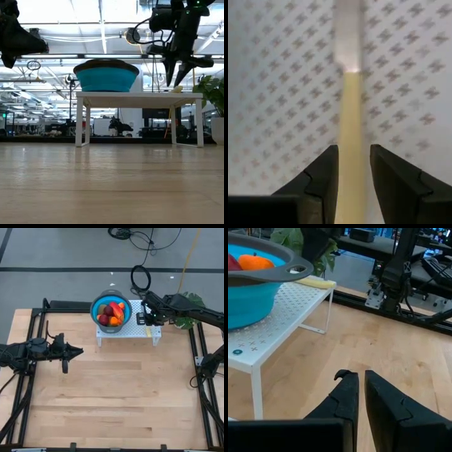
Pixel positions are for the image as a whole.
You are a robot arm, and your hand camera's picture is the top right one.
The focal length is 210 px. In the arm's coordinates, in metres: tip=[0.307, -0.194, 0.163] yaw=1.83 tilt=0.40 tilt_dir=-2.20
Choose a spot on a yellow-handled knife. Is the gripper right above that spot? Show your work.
Yellow-handled knife: pixel (349, 110)
Going straight down, the gripper lands at: (360, 144)
Gap right in the picture ≈ -0.008 m
Gap up in the picture ≈ 0.022 m
Picture right, in the arm's axes = (cos(yaw), sin(yaw)) = (cos(1.83), sin(1.83)) = (-0.256, 0.967)
Picture up, in the arm's axes = (-sin(yaw), cos(yaw)) = (-0.967, -0.256)
Move = gap right × picture right + gap up × picture up = -0.008 × (-0.256, 0.967) + 0.022 × (-0.967, -0.256) = (-0.019, -0.013) m
Target = tip + move = (0.307, -0.194) + (-0.019, -0.013) = (0.288, -0.207) m
Distance to move = √((-0.019)² + (-0.013)²) = 0.023 m
Lined up (within 0.02 m)? 0.023 ≥ 0.02, so no
